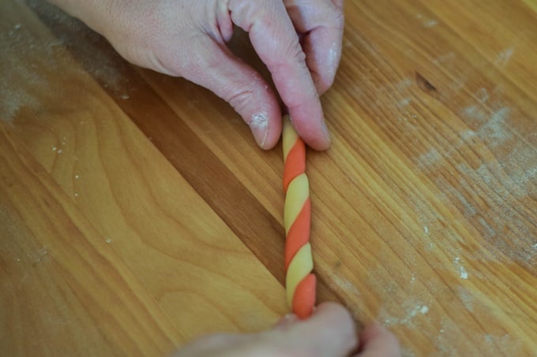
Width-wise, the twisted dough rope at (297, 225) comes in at 0.5 in.
